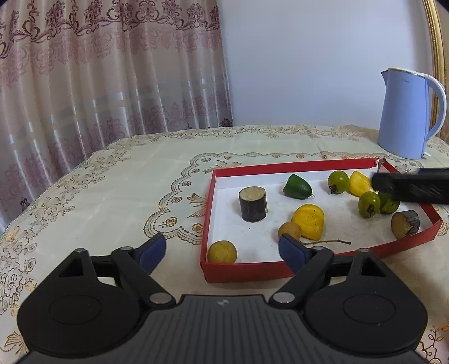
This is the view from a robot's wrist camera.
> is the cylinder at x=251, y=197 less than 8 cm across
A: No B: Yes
B
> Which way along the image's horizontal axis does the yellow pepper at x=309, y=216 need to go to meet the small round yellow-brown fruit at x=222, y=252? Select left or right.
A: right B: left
B
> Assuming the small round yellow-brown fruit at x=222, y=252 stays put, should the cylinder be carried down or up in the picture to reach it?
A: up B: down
B
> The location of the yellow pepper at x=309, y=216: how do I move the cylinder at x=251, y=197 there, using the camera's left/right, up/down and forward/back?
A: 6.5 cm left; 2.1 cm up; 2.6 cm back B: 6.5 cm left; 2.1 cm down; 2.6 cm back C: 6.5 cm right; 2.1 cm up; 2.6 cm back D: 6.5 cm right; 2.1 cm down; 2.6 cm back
D
